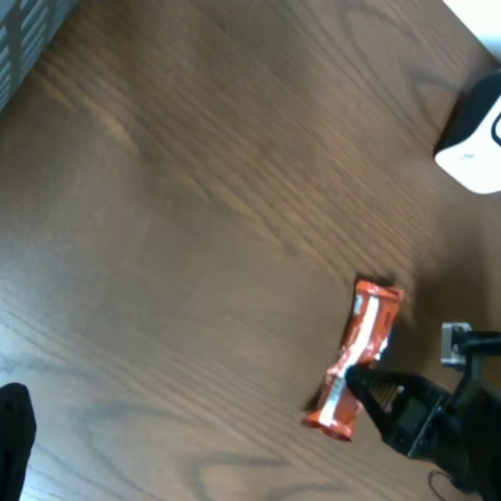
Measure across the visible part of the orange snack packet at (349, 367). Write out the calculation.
Physical size: about 16.2 cm
Opposite edges: (325, 433), (381, 287)
Size in pixels = sqrt((381 - 325)^2 + (433 - 287)^2) = 156 px
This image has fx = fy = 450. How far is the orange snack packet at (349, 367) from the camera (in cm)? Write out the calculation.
Depth = focal length * physical size / size in pixels = 450 * 16.2 / 156 = 46.7 cm
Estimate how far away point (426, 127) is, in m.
0.516
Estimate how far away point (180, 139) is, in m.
0.407
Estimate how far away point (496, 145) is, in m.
0.469
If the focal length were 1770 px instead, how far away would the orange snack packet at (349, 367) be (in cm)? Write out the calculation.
Depth = focal length * physical size / size in pixels = 1770 * 16.2 / 156 = 183.8 cm
